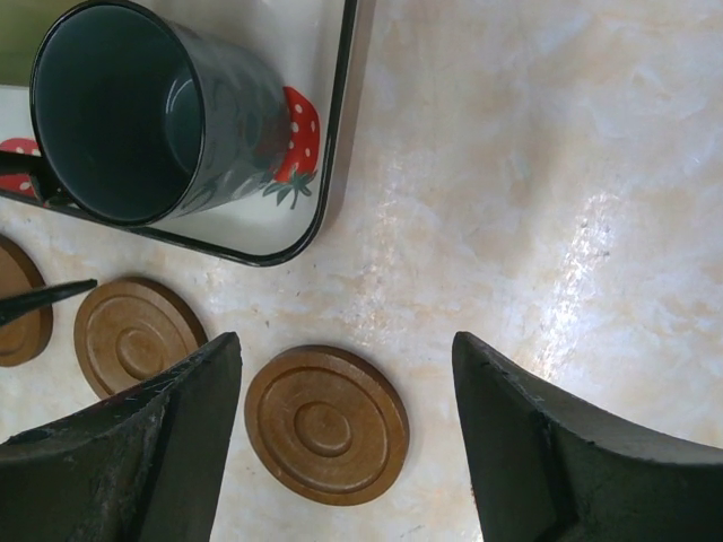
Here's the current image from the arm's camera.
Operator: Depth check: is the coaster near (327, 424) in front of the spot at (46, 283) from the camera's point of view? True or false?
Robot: True
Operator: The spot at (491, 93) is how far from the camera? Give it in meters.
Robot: Its depth is about 0.24 meters.
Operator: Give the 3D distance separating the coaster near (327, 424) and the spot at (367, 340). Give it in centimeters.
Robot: Around 6 centimeters.
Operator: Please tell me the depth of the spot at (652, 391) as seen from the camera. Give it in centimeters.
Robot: 25 centimeters from the camera.
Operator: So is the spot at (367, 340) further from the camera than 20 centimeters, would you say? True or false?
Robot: True
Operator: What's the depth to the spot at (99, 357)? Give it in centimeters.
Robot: Approximately 35 centimeters.
